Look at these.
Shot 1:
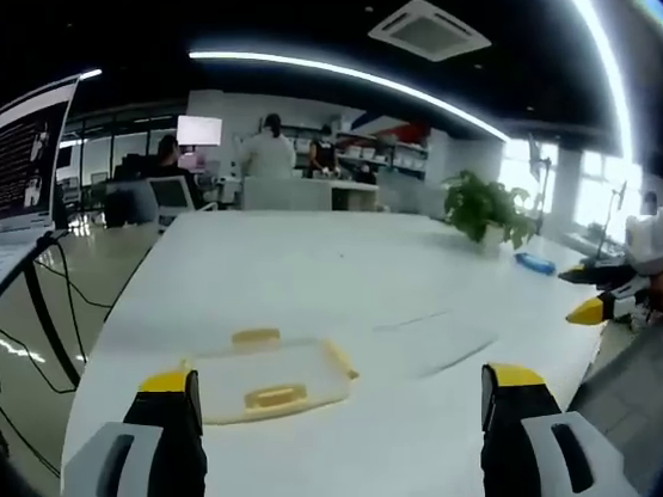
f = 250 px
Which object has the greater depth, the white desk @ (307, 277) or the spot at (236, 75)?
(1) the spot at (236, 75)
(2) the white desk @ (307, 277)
(1) the spot at (236, 75)
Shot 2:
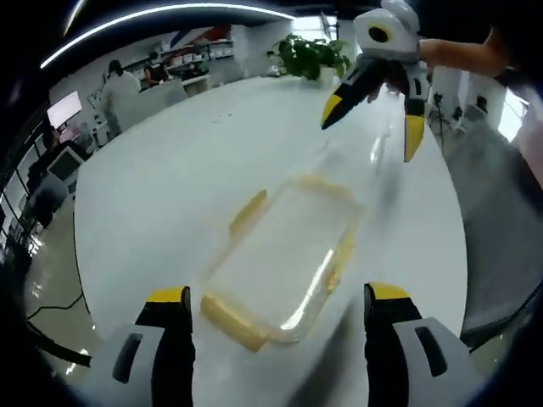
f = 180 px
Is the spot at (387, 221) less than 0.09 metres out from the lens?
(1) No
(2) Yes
(1) No
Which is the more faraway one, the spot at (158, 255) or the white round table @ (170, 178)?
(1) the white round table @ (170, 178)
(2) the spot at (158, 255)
(1) the white round table @ (170, 178)
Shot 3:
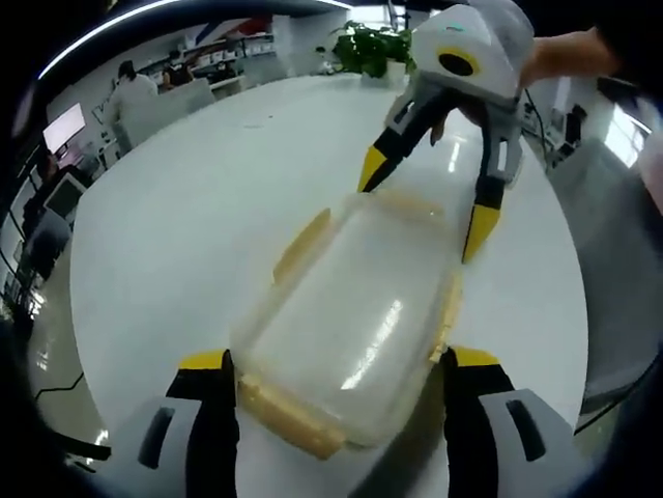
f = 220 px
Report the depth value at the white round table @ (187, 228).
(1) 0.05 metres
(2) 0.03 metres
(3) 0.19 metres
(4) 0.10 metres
(3) 0.19 metres
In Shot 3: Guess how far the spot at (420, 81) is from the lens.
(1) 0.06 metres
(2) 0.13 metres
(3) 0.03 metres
(2) 0.13 metres
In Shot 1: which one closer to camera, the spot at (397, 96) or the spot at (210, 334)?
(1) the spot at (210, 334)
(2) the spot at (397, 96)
(1) the spot at (210, 334)
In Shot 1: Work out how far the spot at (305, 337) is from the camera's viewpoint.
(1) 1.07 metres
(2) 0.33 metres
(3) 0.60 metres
(2) 0.33 metres
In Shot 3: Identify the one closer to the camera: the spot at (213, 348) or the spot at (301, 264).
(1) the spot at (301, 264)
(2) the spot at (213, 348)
(2) the spot at (213, 348)
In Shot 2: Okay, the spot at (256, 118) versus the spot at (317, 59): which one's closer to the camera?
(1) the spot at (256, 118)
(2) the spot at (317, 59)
(1) the spot at (256, 118)
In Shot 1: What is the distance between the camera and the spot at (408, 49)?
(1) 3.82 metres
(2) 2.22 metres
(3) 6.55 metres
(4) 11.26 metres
(2) 2.22 metres
